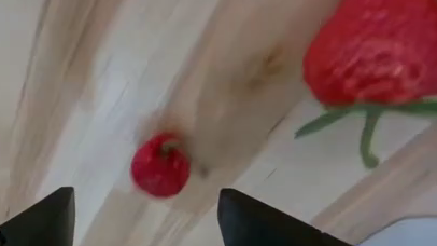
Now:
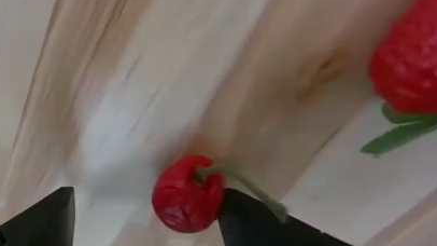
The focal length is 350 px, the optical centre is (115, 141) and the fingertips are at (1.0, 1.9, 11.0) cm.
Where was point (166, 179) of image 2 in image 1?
[140, 155]
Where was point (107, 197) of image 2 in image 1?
[94, 167]
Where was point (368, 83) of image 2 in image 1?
[306, 76]
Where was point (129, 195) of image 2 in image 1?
[112, 166]
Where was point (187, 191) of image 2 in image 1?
[157, 165]
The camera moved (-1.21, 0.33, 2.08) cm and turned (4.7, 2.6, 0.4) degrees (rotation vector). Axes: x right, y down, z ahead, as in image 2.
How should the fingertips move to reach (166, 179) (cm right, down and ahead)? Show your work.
In image 1: (140, 155)
Lens distortion: small
Corrected for the turn = (140, 155) rotated by (-4.7, -2.6, -0.4) degrees = (124, 184)
Shift in x = 124 − 166 = -42 px
Pixels from centre = 124 − 115 = 9 px
Depth = (focal length × move right − pixels from centre × move ahead) / shift = (350 × (-1.21) − 9 × 2.08) / (-42) = (-423.5 − 18.72) / (-42) = -442.22 / (-42) = 10.5 cm
Right of the camera = (x − centre x) × depth / focal length = (166 − 115) × 10.5 / 350 = 1.5 cm
Down from the camera = (y − centre y) × depth / focal length = (179 − 141) × 10.5 / 350 = 1.1 cm
Offset = (right, down, depth) − fingertips = (1.5, 1.1, 10.5) − (1.0, 1.9, 11.0) = (0.5, -0.8, -0.5) cm
Is that point where the fingertips would close? yes
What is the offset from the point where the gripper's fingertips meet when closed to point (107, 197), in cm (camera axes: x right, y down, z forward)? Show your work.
In image 1: (94, 167)
Lens distortion: small
Corrected for the turn = (94, 167) rotated by (-4.7, -2.6, -0.4) degrees = (78, 196)
Shift in x = 78 − 107 = -29 px
Pixels from centre = 78 − 115 = -37 px
Depth = (focal length × move right − pixels from centre × move ahead) / shift = (350 × (-1.21) − (-37) × 2.08) / (-29) = (-423.5 − (-76.96)) / (-29) = -346.54 / (-29) = 11.9 cm
Right of the camera = (x − centre x) × depth / focal length = (107 − 115) × 11.9 / 350 = -0.3 cm
Down from the camera = (y − centre y) × depth / focal length = (197 − 141) × 11.9 / 350 = 1.9 cm
Offset = (right, down, depth) − fingertips = (-0.3, 1.9, 11.9) − (1.0, 1.9, 11.0) = (-1.3, 0.0, 0.9) cm
Is that point where the fingertips would close? maybe
